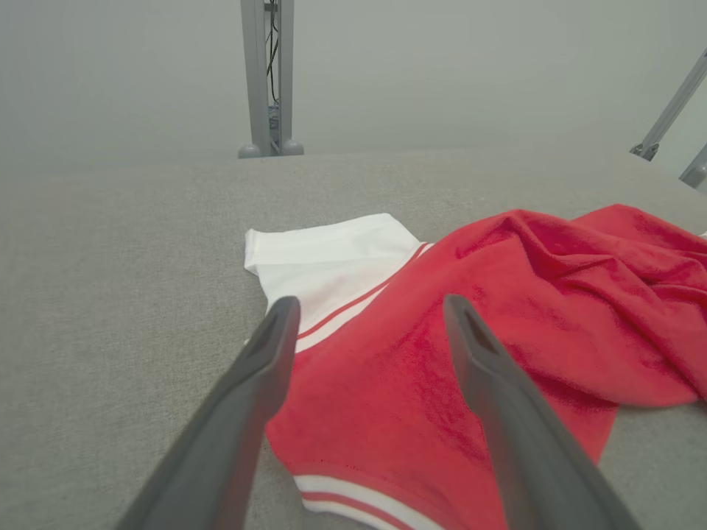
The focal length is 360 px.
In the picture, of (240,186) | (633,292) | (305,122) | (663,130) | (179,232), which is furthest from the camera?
(663,130)

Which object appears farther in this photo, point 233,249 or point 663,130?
point 663,130

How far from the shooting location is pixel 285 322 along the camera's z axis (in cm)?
9.6

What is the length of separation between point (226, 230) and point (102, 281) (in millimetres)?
90

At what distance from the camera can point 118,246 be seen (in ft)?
0.88

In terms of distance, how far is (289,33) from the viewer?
574 millimetres

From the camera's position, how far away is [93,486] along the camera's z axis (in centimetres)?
16.1

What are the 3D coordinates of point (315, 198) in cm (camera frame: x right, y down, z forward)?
(-3.4, -6.1, 34.0)

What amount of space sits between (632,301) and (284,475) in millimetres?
240

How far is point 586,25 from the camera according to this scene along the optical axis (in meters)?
0.68

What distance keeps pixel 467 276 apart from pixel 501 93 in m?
0.69

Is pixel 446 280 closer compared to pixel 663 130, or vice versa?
pixel 446 280

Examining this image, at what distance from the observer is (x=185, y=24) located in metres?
0.52

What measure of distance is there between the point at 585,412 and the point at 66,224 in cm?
38.3

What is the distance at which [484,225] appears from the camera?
0.778 ft

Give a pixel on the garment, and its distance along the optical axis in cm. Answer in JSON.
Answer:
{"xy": [532, 310], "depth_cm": 19.9}

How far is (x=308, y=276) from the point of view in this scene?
241 millimetres

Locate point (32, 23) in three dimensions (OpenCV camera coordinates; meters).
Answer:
(-0.409, -0.307, 0.469)
